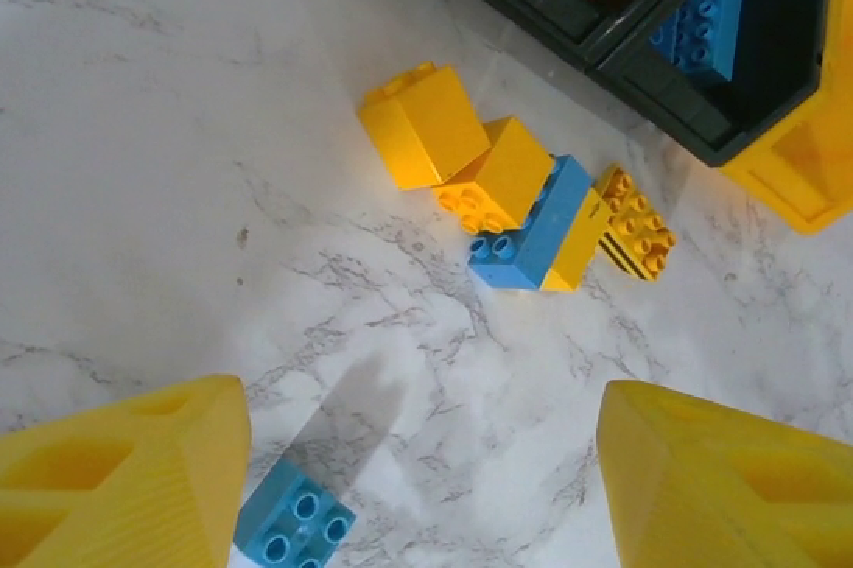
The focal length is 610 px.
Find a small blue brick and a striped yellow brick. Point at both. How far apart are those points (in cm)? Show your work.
Small blue brick: at (296, 526), depth: about 21.2 cm
Striped yellow brick: at (634, 223), depth: about 31.9 cm
Gap in the image plane: about 18.8 cm
Depth gap = 31.9 - 21.2 = 10.7 cm
Distance = sqrt(gap in the image plane^2 + depth gap^2) = sqrt(18.8^2 + 10.7^2) = 21.6 cm
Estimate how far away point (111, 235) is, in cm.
20.1
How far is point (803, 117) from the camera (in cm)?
33.7
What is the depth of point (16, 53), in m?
0.19
